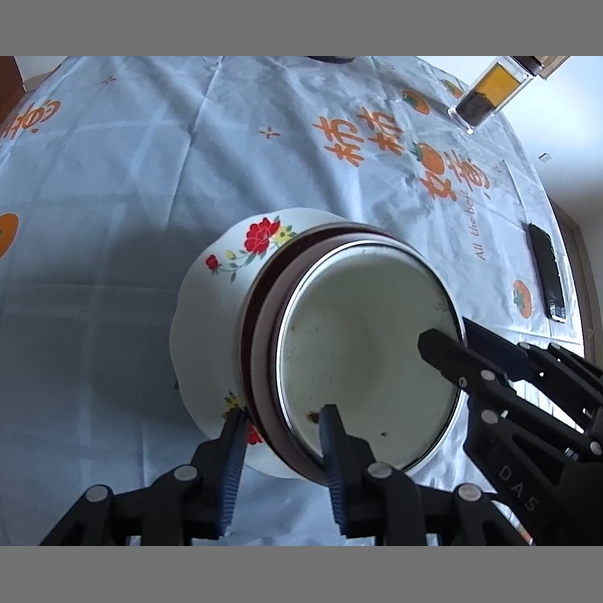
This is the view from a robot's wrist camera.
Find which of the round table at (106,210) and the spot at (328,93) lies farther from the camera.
the spot at (328,93)
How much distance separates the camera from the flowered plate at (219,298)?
18.5 centimetres
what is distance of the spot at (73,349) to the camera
17.6 centimetres
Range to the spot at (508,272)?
33.4 centimetres
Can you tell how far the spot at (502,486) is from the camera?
6.9 centimetres
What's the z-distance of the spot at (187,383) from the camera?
15.6 centimetres
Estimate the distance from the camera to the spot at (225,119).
27.4 centimetres
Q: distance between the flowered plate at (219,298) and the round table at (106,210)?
14.5 centimetres
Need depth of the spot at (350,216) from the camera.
27.4 centimetres
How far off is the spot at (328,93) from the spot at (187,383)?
38.8 centimetres
